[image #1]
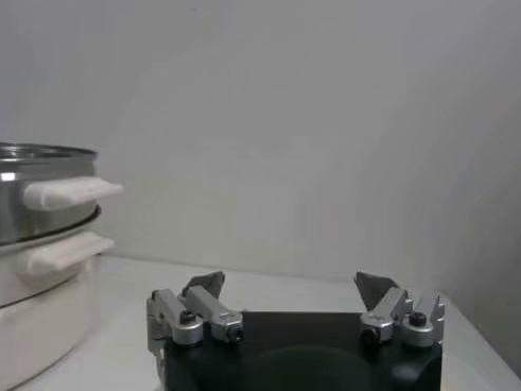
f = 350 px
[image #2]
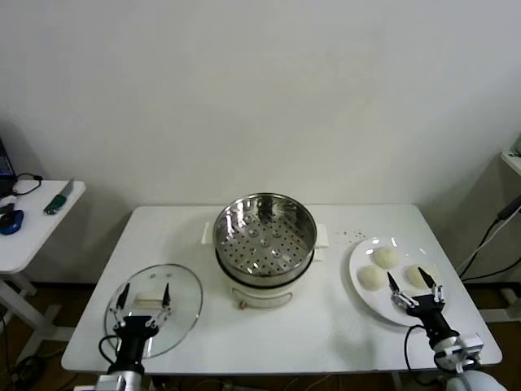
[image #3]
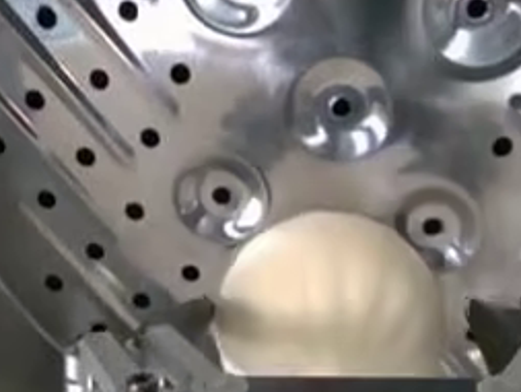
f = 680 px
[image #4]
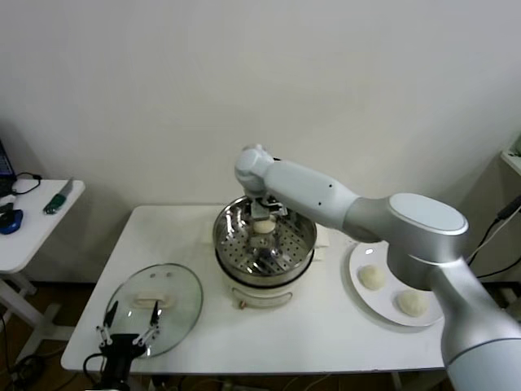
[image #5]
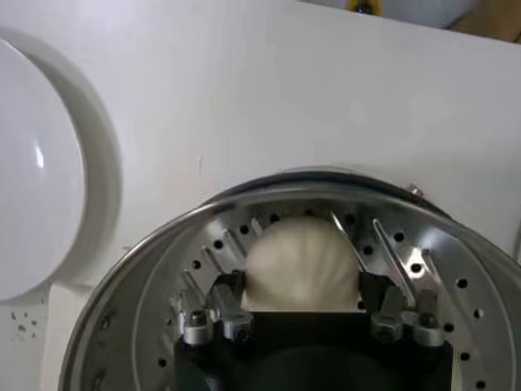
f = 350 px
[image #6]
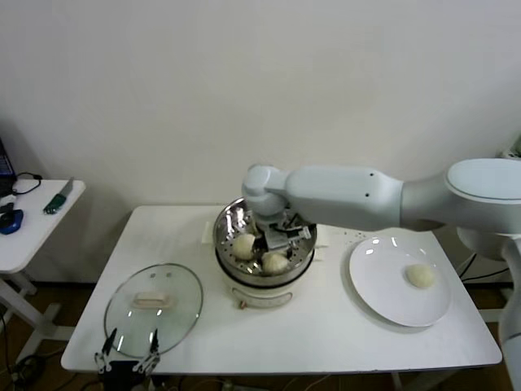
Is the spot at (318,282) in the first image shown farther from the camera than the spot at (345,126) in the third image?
Yep

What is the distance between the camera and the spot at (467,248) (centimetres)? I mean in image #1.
57.4

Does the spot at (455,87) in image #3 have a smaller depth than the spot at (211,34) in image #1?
Yep

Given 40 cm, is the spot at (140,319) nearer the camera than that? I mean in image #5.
Yep

